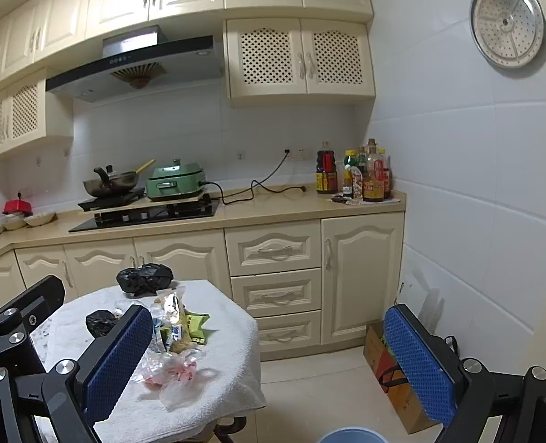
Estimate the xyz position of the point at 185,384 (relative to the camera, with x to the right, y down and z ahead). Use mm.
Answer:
(-145, 272, 393)

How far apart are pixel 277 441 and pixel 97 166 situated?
5.862 ft

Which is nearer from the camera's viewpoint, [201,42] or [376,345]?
[201,42]

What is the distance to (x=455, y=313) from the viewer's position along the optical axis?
2.738 feet

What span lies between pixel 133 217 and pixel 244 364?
964 mm

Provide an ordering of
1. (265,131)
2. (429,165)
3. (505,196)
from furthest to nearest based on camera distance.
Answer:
(265,131) → (429,165) → (505,196)

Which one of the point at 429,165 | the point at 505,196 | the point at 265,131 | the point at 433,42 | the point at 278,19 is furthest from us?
the point at 265,131

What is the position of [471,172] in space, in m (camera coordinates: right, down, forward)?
(0.642, -0.160, 0.729)

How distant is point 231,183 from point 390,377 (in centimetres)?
132.7

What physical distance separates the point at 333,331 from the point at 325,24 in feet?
5.054

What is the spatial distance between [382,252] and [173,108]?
137.1cm

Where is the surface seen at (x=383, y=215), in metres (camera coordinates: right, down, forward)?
(0.473, -0.025, 1.134)

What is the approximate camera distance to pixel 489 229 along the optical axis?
670 mm

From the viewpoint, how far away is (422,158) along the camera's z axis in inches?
39.06

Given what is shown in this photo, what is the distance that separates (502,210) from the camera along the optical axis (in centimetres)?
60.8

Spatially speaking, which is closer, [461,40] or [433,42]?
[461,40]

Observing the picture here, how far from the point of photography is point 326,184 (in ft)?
4.759

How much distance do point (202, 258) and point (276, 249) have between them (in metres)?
0.300

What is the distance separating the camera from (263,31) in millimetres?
1141

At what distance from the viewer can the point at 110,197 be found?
1.202m

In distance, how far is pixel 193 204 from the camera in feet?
4.003

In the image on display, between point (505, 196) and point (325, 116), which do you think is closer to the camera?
point (505, 196)

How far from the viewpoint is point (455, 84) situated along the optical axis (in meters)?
0.705
